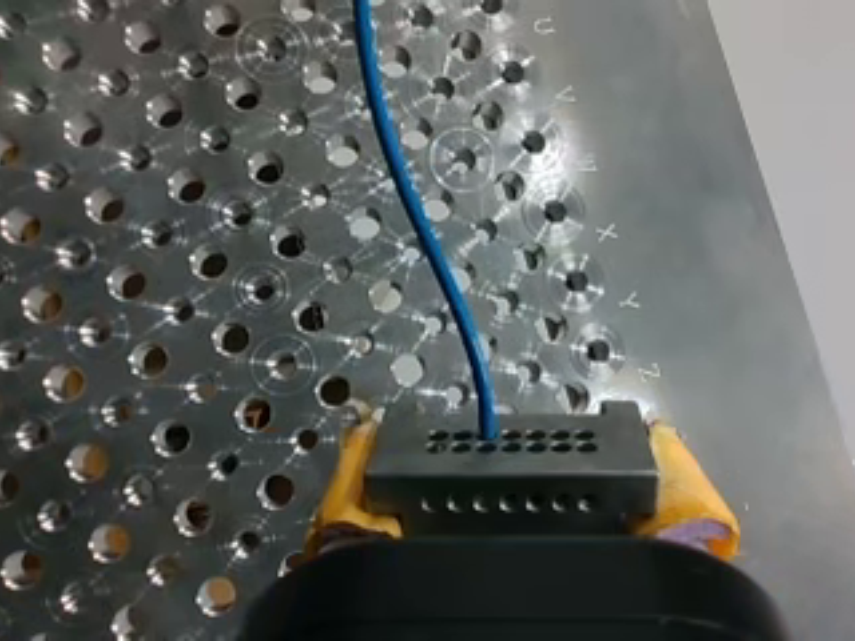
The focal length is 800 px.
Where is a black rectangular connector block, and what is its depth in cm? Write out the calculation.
Location: (559, 479)
Endpoints: (370, 467), (653, 467)
Size in the image = 653 - 370 = 283 px
Physical size ≈ 3.9 cm
Distance from the camera = focal length × physical size / size in the image = 800 × 3.9 / 283 = 11.0 cm
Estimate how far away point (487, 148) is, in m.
0.218
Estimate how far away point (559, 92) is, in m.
0.223
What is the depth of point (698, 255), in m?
0.225
